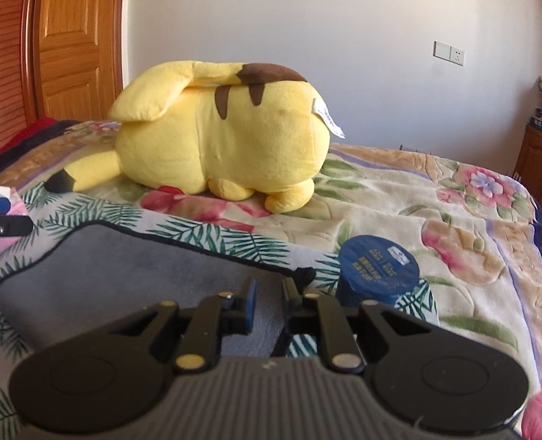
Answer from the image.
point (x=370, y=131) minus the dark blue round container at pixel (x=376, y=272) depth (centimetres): 106.1
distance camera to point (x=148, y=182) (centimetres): 40.7
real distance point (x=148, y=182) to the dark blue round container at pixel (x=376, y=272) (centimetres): 37.5
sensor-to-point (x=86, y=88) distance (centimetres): 113.8
